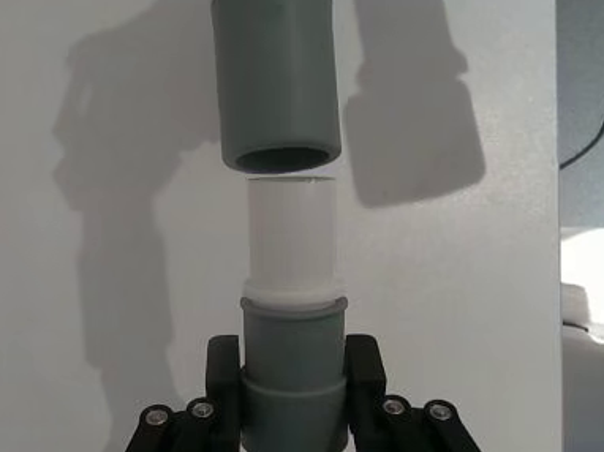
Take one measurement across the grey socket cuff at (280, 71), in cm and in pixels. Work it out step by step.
Actual size: about 3.0 cm
Edges: (218, 76), (334, 68)
Size in the image = sqrt((334 - 218)^2 + (76 - 68)^2) = 116 px
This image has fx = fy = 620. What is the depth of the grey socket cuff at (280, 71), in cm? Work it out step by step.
Depth = focal length * actual size / size in the image = 620 * 3.0 / 116 = 16.0 cm
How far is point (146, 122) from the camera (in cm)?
25.0
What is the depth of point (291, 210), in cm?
15.5
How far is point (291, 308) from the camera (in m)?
0.156
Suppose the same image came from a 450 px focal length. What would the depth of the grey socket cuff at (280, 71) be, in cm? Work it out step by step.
Depth = focal length * actual size / size in the image = 450 * 3.0 / 116 = 11.6 cm
